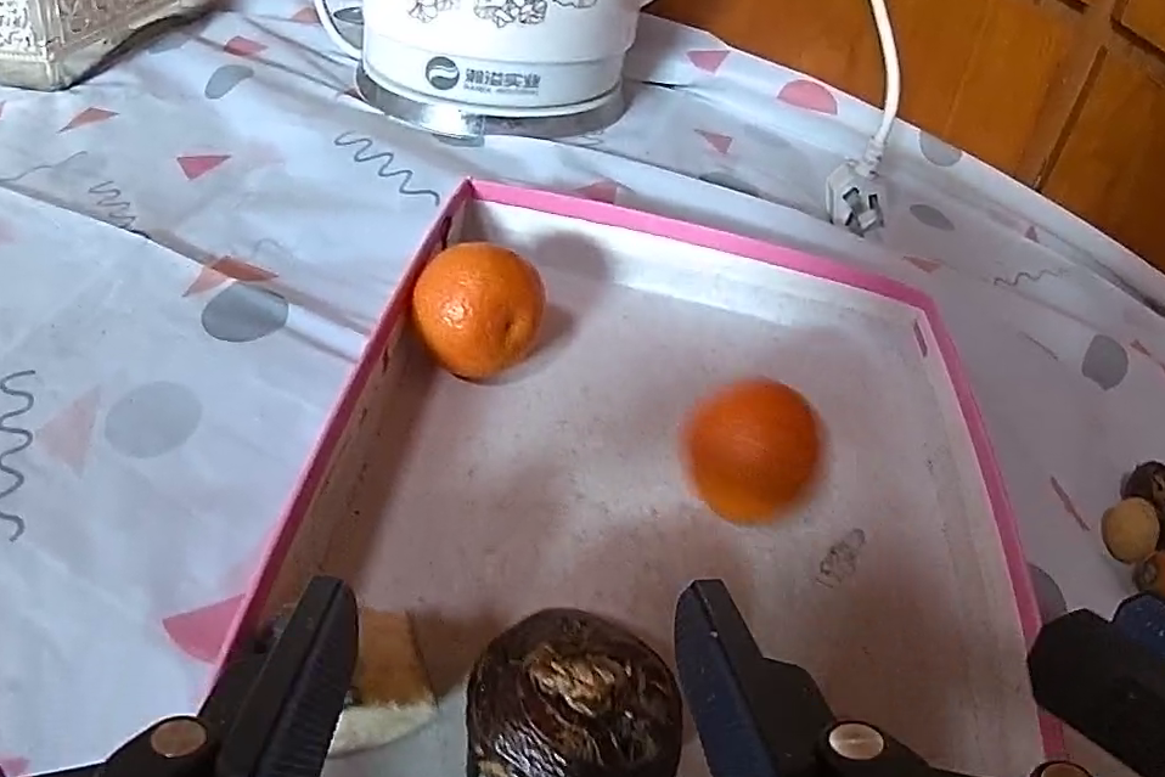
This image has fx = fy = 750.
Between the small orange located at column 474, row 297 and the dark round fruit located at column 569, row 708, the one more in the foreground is the dark round fruit.
